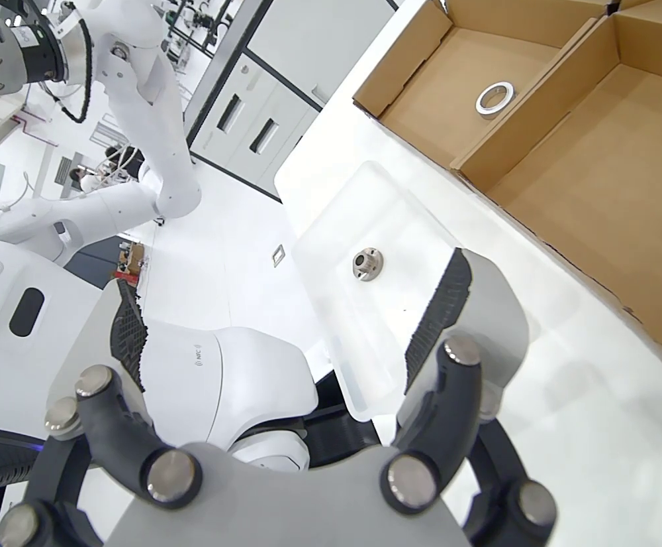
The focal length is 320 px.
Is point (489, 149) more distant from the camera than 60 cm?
no

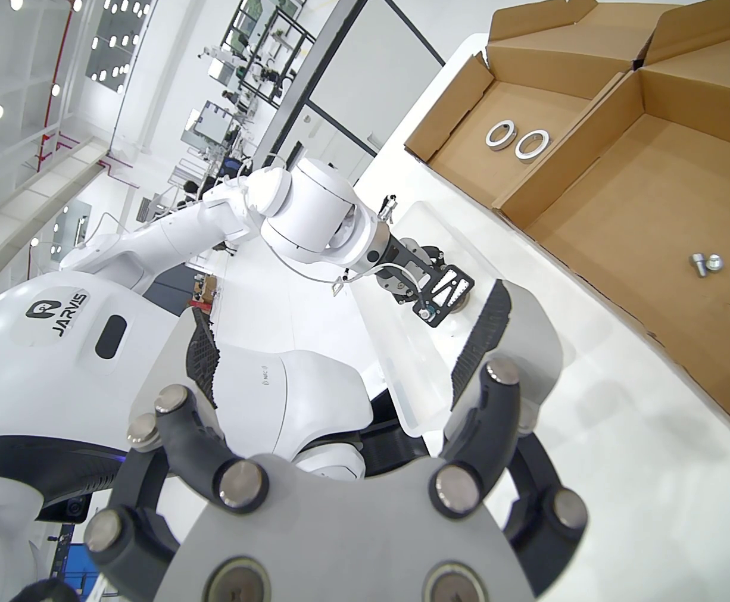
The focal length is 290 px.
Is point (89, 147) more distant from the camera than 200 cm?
yes

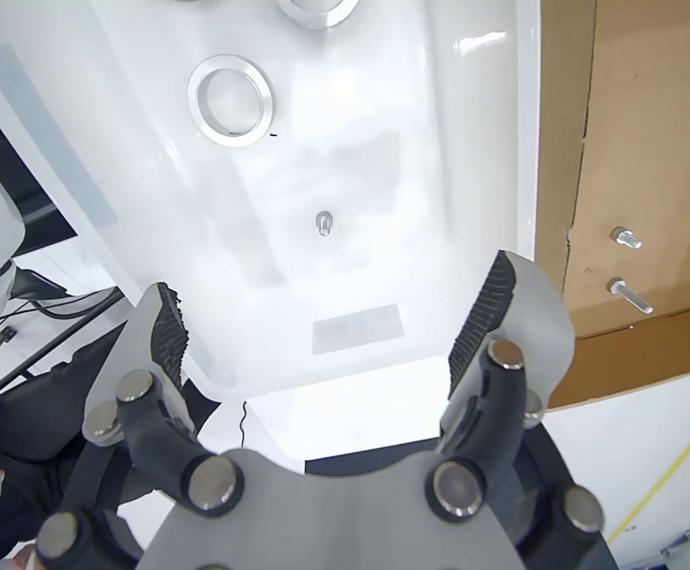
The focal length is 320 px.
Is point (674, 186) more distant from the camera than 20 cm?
yes

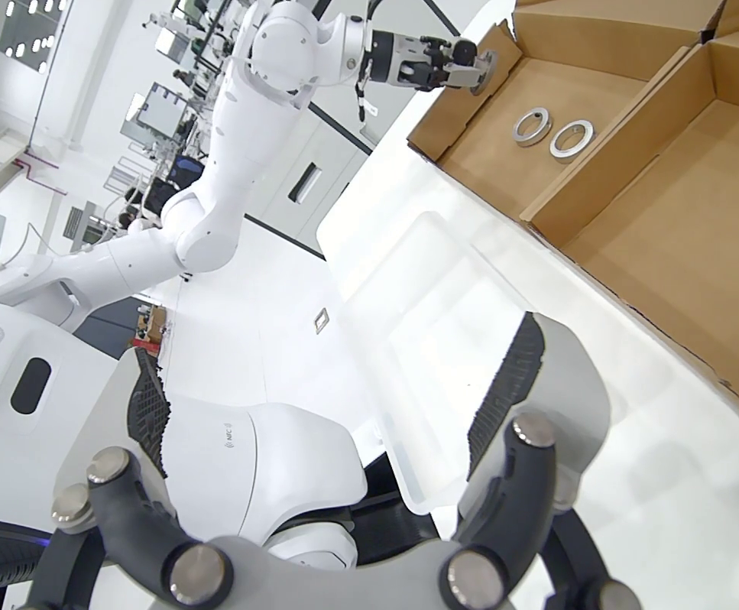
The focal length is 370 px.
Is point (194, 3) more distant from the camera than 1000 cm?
no

